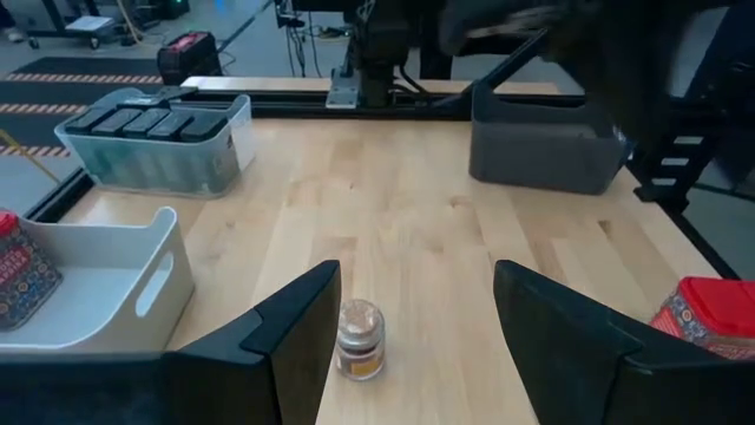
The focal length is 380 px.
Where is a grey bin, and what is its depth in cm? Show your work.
Position in the image: (544, 146)
Opposite edges: (472, 132), (624, 150)
Apparent size = √((624 - 472)² + (150 - 132)²) = 153 px
Real size ≈ 17.7 cm
Distance = focal length × real size / apparent size = 380 × 17.7 / 153 = 44.0 cm
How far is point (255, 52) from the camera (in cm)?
332.9
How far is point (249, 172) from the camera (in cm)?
51.6
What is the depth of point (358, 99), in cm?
64.5
